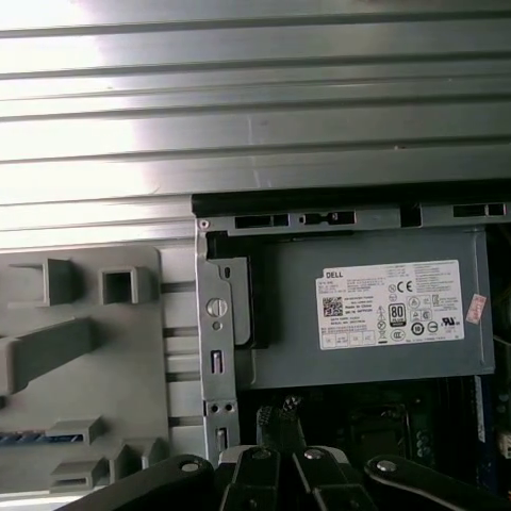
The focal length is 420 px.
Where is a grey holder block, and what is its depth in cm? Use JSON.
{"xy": [1, 366], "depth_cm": 22.9}
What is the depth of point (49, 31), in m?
0.382
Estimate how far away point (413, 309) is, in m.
0.222
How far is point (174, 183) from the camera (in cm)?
38.0
